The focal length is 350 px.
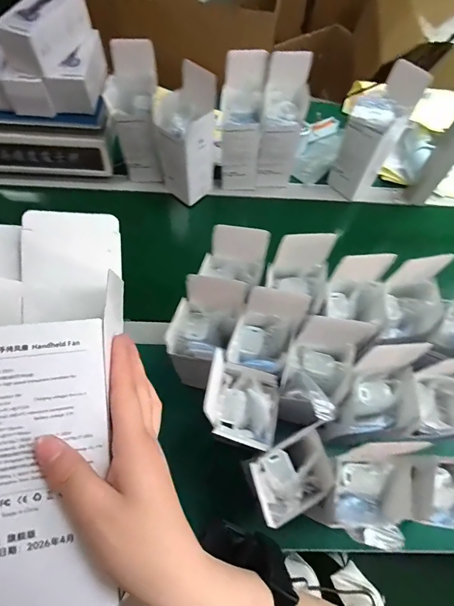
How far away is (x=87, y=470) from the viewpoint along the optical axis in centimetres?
18.6

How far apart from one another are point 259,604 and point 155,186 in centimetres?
73.8

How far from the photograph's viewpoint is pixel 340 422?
43.4 centimetres

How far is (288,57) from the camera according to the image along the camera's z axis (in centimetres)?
59.4

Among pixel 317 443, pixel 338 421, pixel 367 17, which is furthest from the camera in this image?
pixel 367 17

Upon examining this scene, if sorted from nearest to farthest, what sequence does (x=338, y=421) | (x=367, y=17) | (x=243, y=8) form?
(x=338, y=421) < (x=243, y=8) < (x=367, y=17)

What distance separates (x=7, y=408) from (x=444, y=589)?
4.916 ft

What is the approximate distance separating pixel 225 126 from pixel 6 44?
0.400m

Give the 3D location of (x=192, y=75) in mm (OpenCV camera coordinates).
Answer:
(-59, -381, 594)

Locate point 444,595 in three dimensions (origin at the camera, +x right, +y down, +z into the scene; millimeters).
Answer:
(686, 923, 1119)

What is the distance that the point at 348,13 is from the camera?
159.4 cm

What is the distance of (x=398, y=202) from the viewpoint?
2.627ft

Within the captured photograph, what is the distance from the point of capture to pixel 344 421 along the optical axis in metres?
0.431

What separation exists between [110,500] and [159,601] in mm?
59

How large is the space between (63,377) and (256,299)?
27.2 centimetres

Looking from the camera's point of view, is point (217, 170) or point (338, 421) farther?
point (217, 170)

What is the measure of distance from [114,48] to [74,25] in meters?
0.109

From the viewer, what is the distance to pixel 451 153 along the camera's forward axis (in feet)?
2.174

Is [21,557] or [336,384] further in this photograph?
[336,384]

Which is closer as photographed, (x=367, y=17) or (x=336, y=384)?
(x=336, y=384)

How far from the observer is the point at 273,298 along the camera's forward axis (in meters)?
0.435

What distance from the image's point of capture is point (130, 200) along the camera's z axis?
871mm

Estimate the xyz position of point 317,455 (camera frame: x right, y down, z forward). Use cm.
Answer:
(9.6, 16.1, 37.6)
